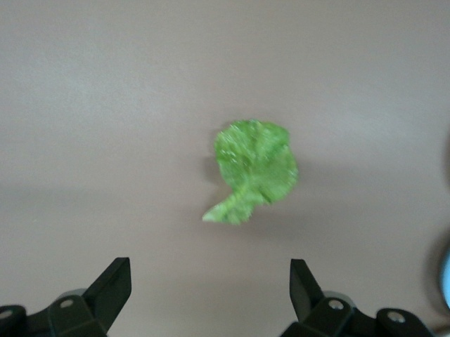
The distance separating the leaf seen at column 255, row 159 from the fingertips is 23.8 centimeters.
